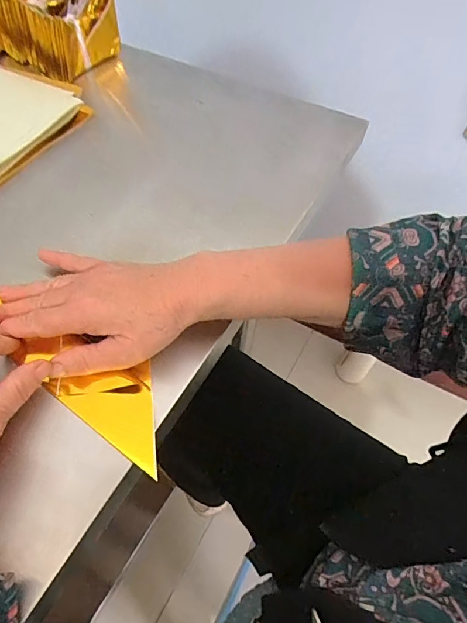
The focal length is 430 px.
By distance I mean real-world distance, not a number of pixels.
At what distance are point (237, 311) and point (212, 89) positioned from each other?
35.3 centimetres

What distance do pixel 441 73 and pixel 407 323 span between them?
19.34 inches

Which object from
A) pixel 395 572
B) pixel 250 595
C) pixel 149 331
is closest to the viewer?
pixel 395 572

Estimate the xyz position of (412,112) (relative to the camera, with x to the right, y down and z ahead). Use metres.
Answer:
(0.283, -0.314, 0.722)

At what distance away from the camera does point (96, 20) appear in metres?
0.545

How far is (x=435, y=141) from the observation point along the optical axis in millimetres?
776

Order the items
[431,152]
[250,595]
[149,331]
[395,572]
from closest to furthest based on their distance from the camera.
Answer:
[395,572]
[149,331]
[250,595]
[431,152]

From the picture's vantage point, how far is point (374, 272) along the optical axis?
319 millimetres

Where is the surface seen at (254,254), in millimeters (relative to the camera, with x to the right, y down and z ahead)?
(15, -42, 330)

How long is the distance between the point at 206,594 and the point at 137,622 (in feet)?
0.489

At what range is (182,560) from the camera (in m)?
0.866

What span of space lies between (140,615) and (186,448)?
561mm

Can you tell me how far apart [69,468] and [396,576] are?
0.212m

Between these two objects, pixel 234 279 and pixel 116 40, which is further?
pixel 116 40

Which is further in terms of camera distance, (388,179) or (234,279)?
(388,179)

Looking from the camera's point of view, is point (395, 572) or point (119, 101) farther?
point (119, 101)

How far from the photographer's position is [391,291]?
1.059 ft

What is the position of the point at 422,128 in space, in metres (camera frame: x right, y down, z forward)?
(0.312, -0.302, 0.755)

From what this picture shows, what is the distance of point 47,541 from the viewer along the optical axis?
0.251 metres

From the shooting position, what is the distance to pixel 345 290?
32.7cm

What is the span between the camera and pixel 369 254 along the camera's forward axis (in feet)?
1.061

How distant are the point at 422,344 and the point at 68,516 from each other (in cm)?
28.9

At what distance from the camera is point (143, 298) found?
30.8 cm
